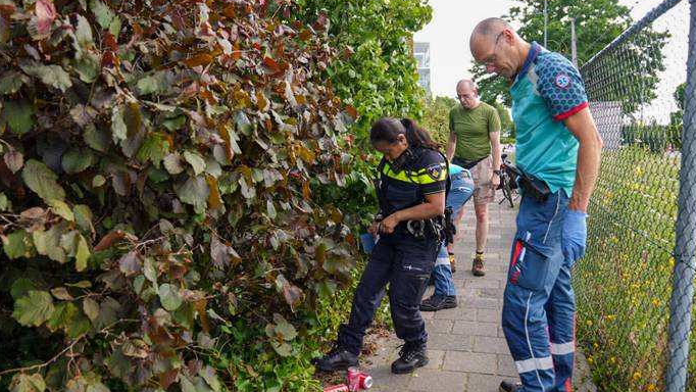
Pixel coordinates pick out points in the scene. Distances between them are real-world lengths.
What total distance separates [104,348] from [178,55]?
135cm

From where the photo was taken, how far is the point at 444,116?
53.4 ft

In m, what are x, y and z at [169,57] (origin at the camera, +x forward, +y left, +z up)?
(2.17, 0.69, 0.53)

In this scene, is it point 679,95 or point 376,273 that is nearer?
point 679,95

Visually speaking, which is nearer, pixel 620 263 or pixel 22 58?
pixel 22 58

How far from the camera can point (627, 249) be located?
3.75 m

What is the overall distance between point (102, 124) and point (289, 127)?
1.17 meters

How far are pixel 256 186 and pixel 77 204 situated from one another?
102 cm

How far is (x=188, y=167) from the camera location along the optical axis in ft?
6.60

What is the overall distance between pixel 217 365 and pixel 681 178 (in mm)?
2446

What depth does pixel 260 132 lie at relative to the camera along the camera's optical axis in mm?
2709

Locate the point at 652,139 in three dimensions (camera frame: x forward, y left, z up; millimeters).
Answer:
(3211, -1723, 320)

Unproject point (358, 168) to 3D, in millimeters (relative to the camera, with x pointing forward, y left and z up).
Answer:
(4576, -87, 220)

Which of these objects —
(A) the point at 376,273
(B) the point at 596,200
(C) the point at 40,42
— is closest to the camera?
(C) the point at 40,42

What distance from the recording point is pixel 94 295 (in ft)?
6.15

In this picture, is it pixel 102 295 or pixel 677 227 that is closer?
pixel 102 295

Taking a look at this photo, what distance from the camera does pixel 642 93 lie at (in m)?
3.36

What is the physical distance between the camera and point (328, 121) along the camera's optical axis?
3528 millimetres

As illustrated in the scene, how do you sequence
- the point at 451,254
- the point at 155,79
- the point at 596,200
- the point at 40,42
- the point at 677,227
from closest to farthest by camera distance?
the point at 40,42 < the point at 155,79 < the point at 677,227 < the point at 596,200 < the point at 451,254

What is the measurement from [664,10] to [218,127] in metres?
2.34

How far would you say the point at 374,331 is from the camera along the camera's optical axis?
179 inches

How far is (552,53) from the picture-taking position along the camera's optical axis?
279 cm

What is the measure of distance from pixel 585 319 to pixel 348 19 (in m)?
3.28
